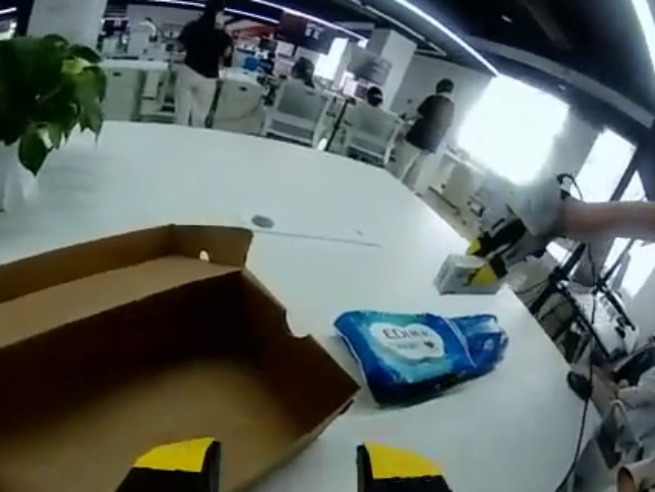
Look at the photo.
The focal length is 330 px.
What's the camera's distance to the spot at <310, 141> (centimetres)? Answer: 277.0 cm
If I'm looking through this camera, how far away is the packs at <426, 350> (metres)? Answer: 0.363 m
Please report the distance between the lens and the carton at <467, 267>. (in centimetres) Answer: 43.3 cm
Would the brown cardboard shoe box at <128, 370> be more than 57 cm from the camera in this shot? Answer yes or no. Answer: no
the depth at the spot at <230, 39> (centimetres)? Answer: 212.9 cm
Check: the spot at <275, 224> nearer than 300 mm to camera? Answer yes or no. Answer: no
